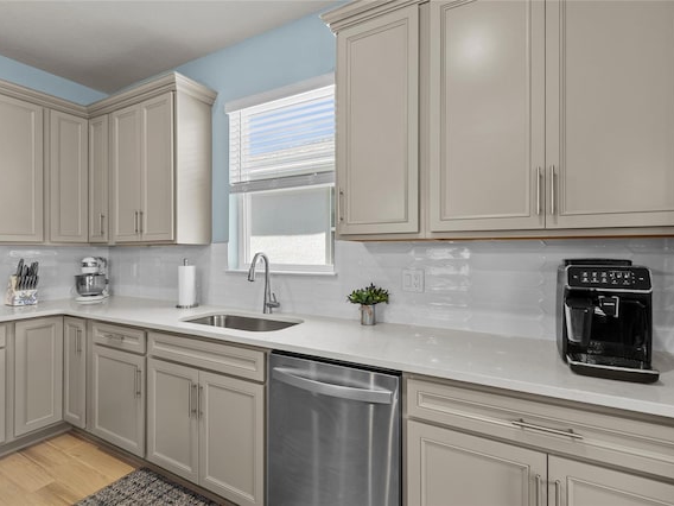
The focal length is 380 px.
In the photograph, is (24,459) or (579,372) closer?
(579,372)

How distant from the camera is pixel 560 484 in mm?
1159

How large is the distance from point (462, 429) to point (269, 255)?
5.62ft

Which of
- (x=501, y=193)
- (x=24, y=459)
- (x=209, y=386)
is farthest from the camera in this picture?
(x=24, y=459)

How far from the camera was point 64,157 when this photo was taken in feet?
9.91

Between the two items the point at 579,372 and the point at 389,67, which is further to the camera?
the point at 389,67

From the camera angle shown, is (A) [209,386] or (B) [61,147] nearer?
(A) [209,386]

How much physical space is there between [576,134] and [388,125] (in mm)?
755

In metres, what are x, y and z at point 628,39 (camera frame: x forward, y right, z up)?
(1.30, 1.00, 0.73)

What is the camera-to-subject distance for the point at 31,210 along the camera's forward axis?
282 cm

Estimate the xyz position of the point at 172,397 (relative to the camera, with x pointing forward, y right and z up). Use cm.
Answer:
(212, -91, -80)

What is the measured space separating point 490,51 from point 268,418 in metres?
1.84

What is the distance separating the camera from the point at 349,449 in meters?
1.51

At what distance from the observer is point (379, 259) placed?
2153 millimetres

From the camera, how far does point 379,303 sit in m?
2.14

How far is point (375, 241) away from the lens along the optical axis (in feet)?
6.77

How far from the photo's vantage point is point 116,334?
7.84 ft

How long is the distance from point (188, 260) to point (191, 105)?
114 cm

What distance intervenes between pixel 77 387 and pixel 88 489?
0.78 meters

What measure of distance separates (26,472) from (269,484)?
5.45 ft

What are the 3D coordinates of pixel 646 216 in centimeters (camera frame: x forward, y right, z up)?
(127, 104, 12)

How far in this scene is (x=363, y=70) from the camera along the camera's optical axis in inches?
72.0

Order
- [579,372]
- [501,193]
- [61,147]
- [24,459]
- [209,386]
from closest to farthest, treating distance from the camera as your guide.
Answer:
1. [579,372]
2. [501,193]
3. [209,386]
4. [24,459]
5. [61,147]
